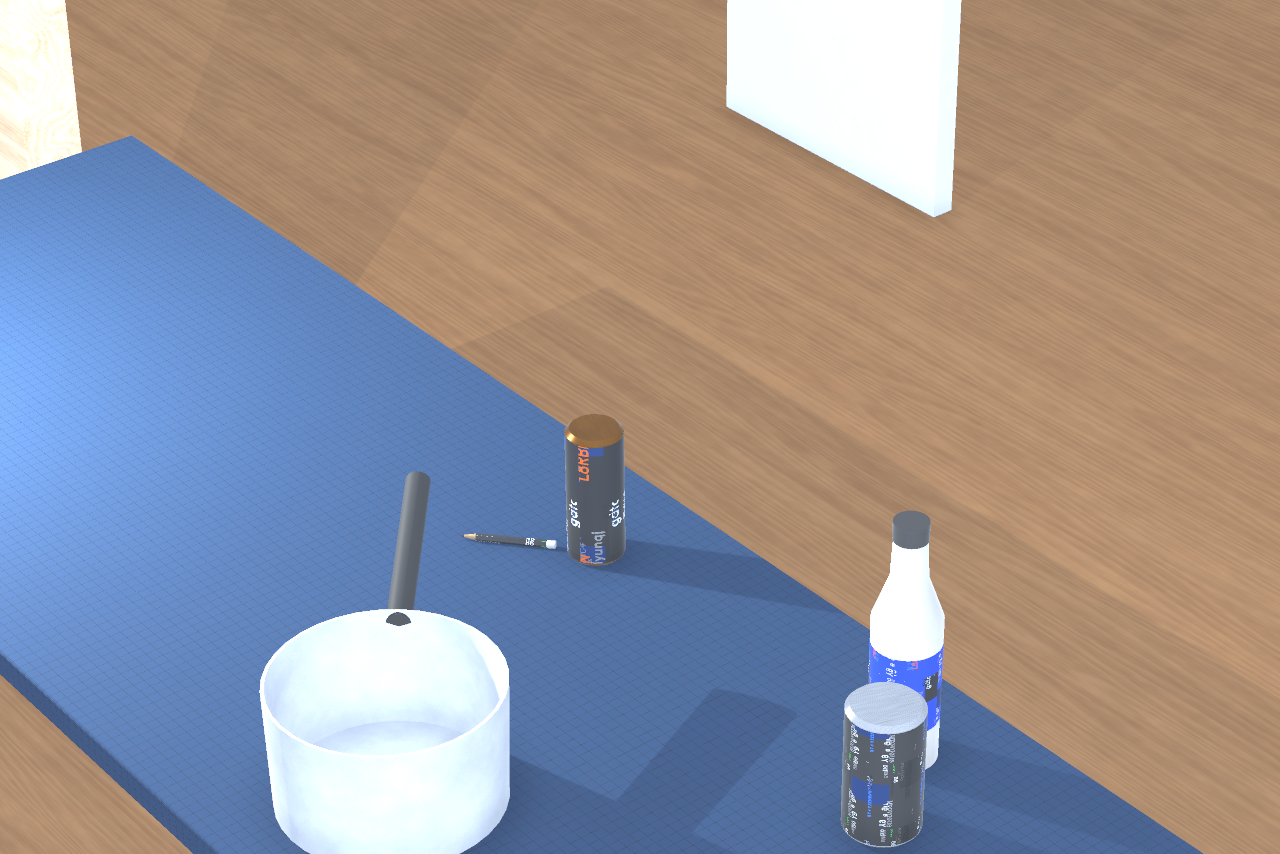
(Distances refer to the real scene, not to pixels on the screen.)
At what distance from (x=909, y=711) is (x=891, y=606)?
0.321ft

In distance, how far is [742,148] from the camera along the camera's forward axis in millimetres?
5410

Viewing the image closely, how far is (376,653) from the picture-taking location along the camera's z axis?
2.707 m

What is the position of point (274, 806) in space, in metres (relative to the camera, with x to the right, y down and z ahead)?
(-0.296, 0.308, 2.635)

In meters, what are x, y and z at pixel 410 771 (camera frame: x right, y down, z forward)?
(-0.179, 0.268, 2.532)

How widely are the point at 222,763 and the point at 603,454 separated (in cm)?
44.1

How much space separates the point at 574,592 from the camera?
2.908m

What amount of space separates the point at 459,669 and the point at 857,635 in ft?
1.226

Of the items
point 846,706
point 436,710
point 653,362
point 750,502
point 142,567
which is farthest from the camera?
point 653,362

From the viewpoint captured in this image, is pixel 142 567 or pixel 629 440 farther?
pixel 629 440

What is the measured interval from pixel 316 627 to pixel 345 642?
0.035m

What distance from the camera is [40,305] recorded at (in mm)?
3355

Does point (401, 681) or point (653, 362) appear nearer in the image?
point (401, 681)

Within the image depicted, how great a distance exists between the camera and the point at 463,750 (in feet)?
8.361

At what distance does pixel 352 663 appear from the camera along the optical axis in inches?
106.49

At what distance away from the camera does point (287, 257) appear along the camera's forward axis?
3.437 metres

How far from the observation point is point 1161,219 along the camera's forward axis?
518.7 centimetres
